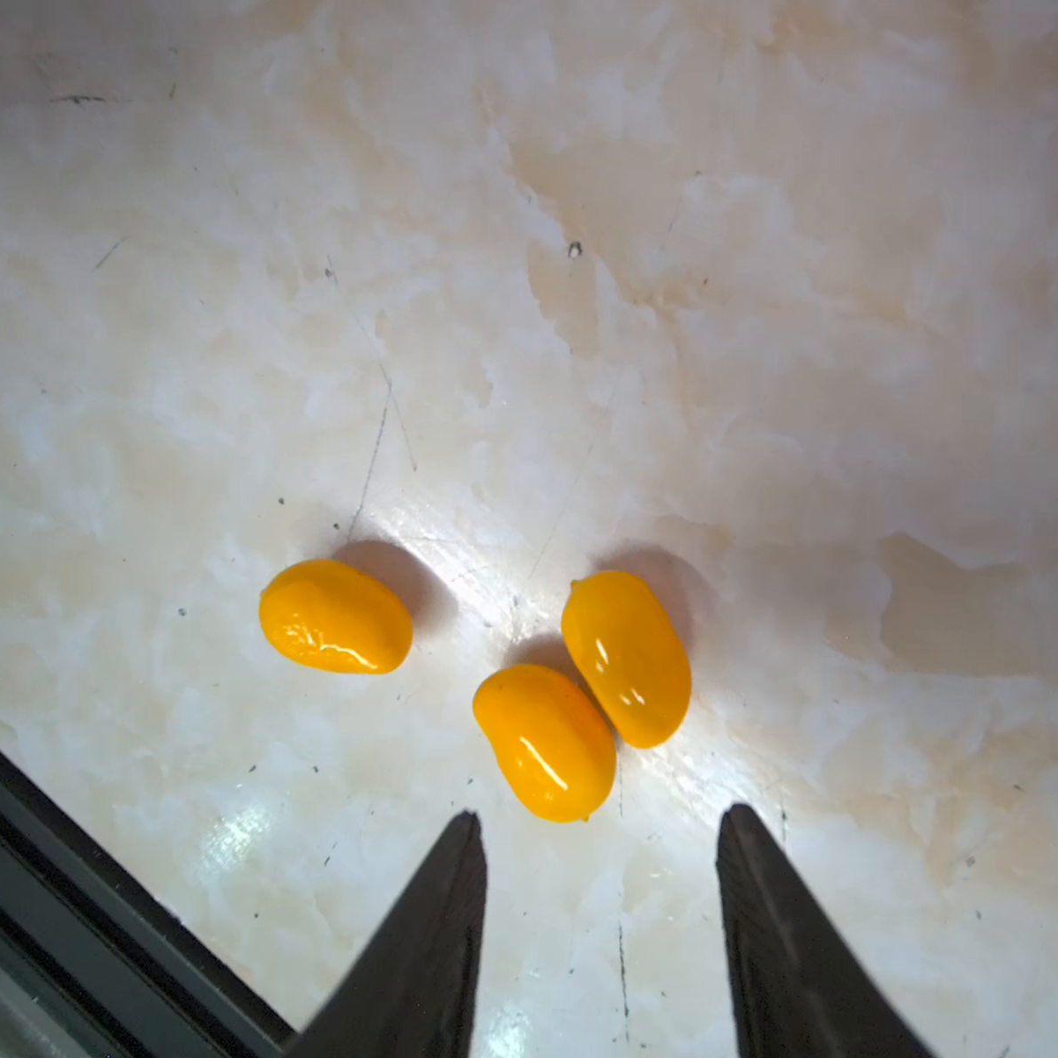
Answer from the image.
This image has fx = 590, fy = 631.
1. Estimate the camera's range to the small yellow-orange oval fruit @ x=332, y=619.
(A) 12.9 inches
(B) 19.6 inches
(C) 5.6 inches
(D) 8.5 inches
C
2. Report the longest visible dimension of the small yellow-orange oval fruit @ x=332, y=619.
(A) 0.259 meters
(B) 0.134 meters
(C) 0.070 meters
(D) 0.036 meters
D
